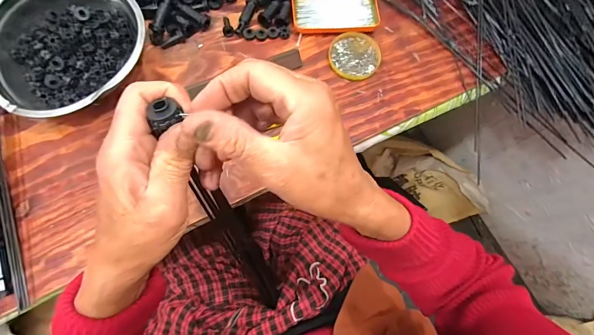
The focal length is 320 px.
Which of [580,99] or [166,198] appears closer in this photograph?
[166,198]

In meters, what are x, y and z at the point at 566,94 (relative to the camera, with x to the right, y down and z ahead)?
(0.420, -0.113, 0.495)

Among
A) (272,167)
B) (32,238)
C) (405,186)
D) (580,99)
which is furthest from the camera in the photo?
(405,186)

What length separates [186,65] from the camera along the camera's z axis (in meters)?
0.501

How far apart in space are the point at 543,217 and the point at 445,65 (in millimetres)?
729

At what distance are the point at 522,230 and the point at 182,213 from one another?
1.208 m

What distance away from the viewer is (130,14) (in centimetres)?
47.5

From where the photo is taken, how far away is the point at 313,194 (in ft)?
0.636

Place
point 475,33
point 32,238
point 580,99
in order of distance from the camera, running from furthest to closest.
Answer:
point 475,33
point 580,99
point 32,238

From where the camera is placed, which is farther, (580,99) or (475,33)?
(475,33)

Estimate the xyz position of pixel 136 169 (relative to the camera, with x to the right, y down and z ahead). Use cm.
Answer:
(-9.8, 0.1, 19.4)

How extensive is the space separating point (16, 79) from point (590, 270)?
1.362m

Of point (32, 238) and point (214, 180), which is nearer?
point (214, 180)

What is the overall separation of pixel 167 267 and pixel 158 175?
1.548 ft

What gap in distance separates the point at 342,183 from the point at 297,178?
30 mm

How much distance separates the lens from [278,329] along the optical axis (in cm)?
47.9

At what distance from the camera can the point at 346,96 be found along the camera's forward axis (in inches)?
19.81

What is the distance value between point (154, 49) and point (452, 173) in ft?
3.303

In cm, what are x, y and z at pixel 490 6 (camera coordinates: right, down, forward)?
(32.4, -27.0, 53.3)

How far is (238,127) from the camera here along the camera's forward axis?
17.9 centimetres

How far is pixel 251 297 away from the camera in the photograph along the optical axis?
571 millimetres

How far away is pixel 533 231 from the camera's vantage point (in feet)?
3.344

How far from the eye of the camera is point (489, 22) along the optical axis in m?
0.538
